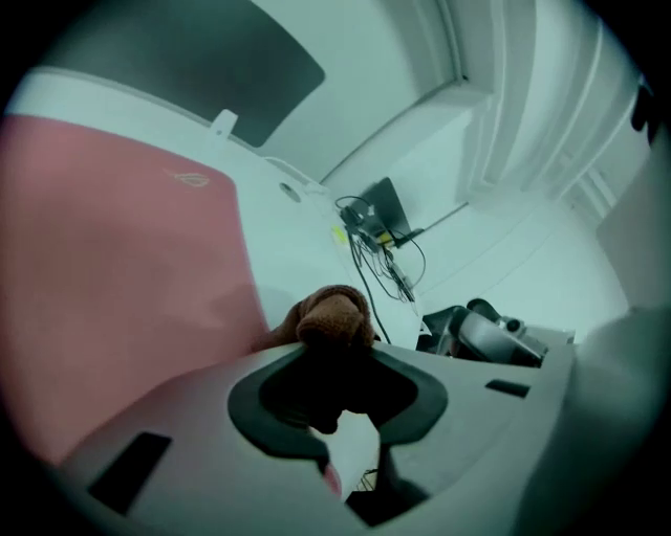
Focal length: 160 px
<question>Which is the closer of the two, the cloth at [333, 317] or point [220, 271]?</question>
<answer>The cloth at [333, 317].</answer>
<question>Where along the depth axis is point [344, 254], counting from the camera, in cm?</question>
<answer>39.9 centimeters.</answer>
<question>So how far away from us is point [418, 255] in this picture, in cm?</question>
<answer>143.7 centimeters.</answer>
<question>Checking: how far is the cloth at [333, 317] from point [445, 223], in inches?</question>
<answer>66.7 inches.</answer>
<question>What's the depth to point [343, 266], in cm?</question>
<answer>35.2 centimeters.</answer>
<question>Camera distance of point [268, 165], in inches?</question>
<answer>13.8 inches.</answer>
